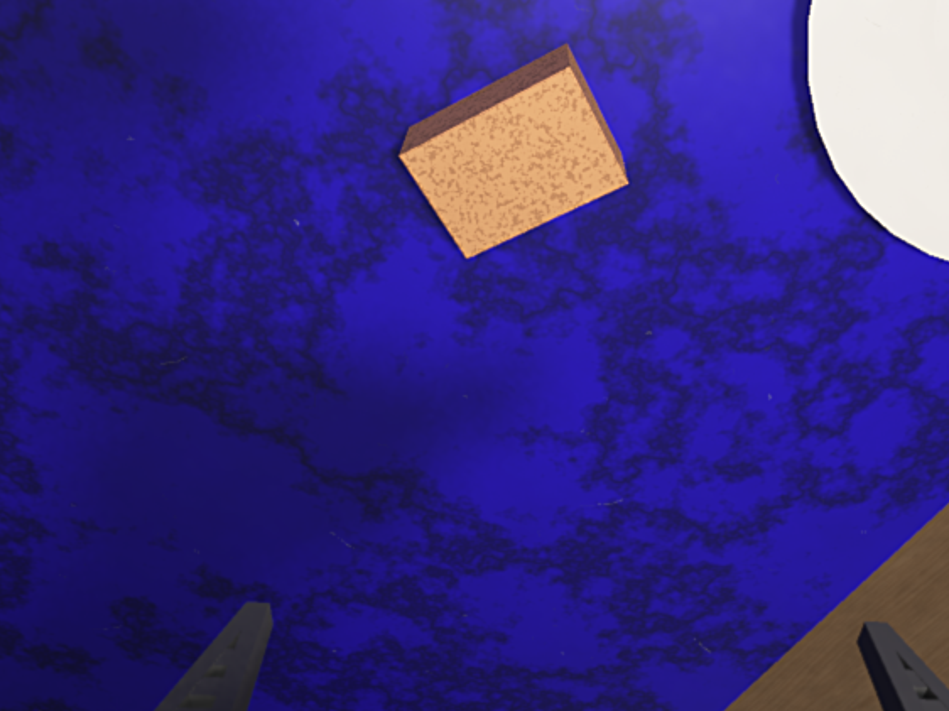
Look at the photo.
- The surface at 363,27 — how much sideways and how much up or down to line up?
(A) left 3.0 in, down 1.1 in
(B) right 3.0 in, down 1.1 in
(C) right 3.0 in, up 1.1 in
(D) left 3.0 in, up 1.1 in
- D
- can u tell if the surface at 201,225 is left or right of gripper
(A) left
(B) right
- A
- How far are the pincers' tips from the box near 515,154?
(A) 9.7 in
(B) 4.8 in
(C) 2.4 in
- A
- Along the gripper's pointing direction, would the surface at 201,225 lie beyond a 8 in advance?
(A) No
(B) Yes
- B
